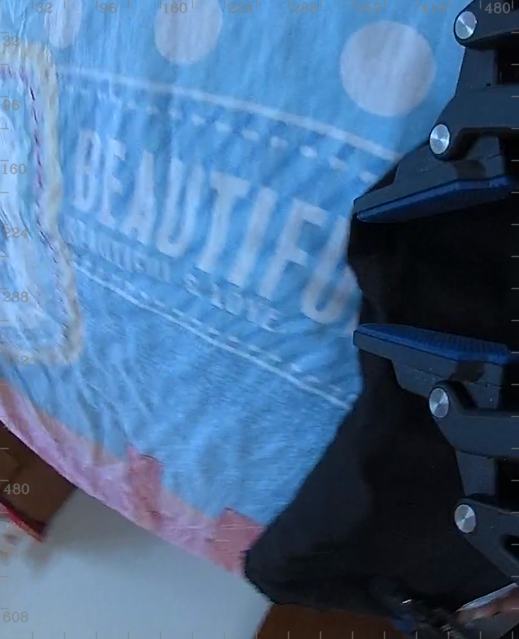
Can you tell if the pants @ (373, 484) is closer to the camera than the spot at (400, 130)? no
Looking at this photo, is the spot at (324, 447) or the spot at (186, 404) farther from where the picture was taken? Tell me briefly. The spot at (186, 404) is deeper.
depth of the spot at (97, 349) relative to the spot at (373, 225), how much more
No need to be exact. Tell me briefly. Looks like 17 cm.
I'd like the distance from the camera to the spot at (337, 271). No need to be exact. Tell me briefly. Close to 15 cm.
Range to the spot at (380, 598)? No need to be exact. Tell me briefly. Approximately 24 cm.
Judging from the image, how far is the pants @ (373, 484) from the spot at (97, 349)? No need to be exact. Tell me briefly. 22 cm or so.
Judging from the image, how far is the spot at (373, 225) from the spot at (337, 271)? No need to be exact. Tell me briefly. Close to 4 cm.
